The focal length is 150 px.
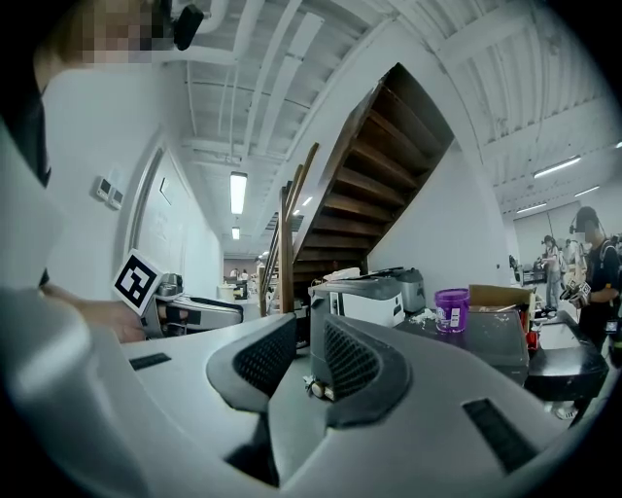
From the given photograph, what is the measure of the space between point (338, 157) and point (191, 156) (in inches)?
62.97

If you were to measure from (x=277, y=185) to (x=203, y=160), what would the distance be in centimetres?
101.9

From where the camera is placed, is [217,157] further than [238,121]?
Yes

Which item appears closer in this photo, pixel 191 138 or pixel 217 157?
pixel 191 138

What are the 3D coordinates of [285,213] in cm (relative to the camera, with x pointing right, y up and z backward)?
(-35.4, 41.4, -189.8)

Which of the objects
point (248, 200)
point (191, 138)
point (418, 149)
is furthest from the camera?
point (248, 200)

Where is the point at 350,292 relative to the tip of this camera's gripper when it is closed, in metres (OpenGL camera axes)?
(0.257, -0.257, -0.808)

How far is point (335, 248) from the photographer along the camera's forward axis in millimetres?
2043

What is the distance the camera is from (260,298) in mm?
3455

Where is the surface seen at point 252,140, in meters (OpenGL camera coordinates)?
(-0.562, 0.980, -1.153)

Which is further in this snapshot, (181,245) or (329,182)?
(181,245)

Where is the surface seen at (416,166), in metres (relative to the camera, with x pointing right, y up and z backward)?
(1.220, 0.911, -1.381)

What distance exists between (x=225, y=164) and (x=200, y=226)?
1.251 m

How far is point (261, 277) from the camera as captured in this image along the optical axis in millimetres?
3467

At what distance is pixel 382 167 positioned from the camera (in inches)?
48.97

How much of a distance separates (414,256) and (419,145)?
4.239ft

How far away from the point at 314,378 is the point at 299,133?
219.4 centimetres

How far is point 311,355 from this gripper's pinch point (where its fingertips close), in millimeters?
1332

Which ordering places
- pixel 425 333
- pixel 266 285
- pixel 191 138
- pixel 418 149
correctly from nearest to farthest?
pixel 425 333 < pixel 191 138 < pixel 418 149 < pixel 266 285

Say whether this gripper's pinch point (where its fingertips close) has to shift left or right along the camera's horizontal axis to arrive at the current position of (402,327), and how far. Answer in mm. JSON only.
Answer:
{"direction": "right", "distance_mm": 462}

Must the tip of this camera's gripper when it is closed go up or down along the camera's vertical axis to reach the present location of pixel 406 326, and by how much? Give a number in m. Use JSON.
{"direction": "down", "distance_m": 0.358}

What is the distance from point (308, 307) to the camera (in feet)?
6.694

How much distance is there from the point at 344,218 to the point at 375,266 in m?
0.983

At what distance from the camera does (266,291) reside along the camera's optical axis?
3.201 metres

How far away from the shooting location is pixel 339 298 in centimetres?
95.1

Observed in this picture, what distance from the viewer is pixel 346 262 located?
2288mm

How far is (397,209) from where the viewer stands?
1.801m
